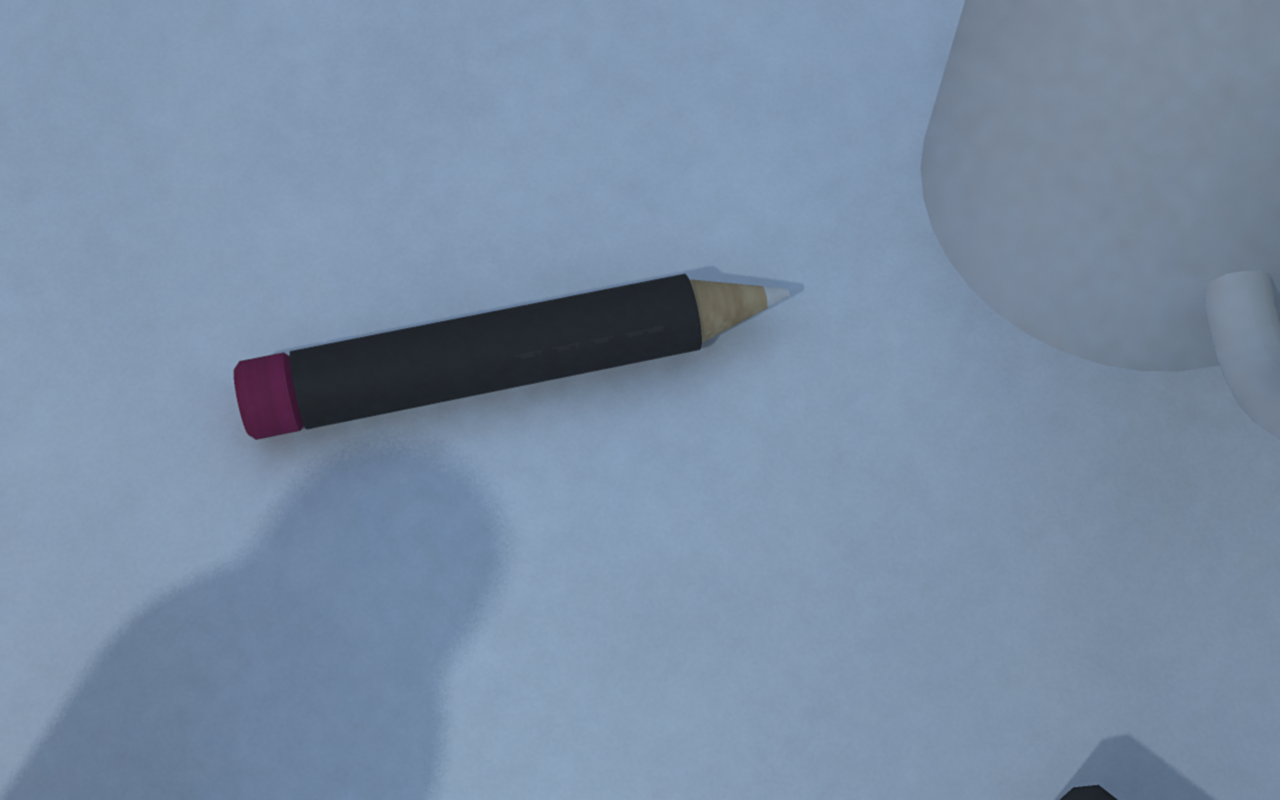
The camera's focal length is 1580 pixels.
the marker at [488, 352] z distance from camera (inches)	9.9
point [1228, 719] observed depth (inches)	9.4
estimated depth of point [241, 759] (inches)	9.2
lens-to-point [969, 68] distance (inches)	9.7
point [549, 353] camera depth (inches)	10.0
